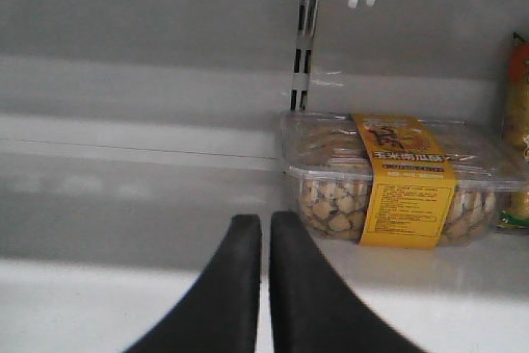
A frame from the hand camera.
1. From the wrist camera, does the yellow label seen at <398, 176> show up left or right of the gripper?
Right
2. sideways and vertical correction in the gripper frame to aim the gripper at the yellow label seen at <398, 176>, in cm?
Right: 12.4 centimeters, down: 13.7 centimeters
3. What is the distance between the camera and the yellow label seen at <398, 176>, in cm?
45.4 centimeters
